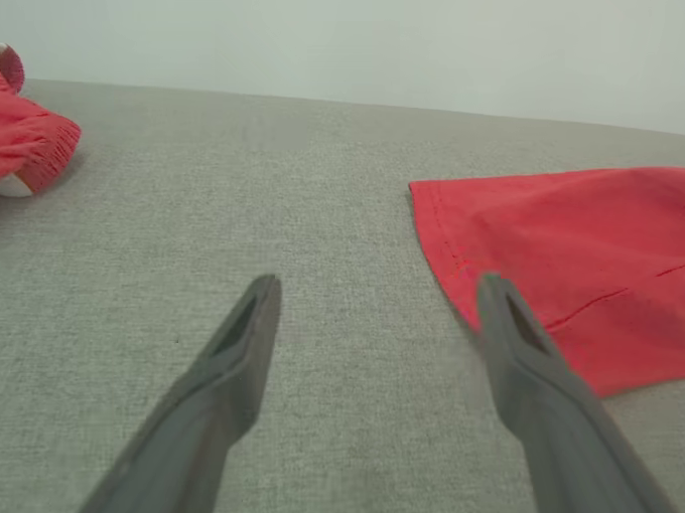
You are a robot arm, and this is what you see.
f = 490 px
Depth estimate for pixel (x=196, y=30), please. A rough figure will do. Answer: 0.56 m
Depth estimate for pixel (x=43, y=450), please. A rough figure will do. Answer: 0.16 m
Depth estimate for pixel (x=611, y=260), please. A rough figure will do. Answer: 0.21 m
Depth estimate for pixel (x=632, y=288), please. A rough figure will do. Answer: 0.20 m
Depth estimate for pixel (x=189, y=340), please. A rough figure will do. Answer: 0.20 m
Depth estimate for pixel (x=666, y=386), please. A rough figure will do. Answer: 0.20 m
